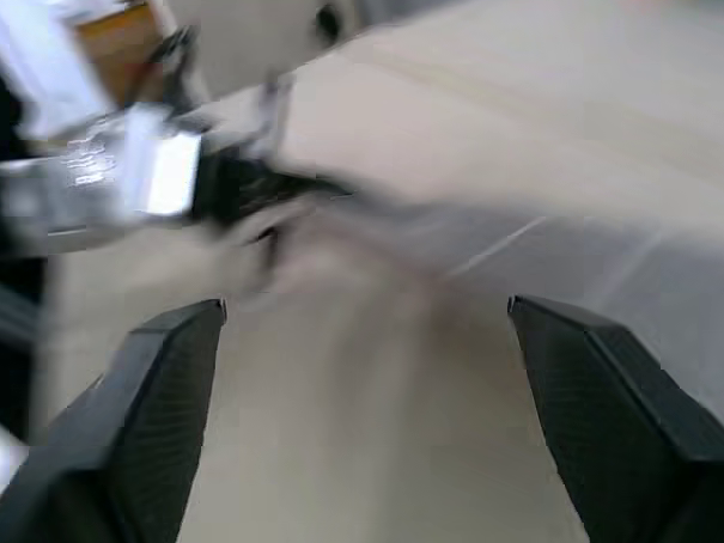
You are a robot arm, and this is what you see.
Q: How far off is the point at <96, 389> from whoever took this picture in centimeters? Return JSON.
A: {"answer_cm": 6.5}
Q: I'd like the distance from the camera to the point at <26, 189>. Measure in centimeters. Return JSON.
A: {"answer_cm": 25.3}
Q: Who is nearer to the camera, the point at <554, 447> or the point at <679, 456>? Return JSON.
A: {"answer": "point at <679, 456>"}
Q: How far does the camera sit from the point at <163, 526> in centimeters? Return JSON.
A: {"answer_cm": 6.7}
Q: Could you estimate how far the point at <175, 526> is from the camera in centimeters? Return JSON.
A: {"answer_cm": 7.2}
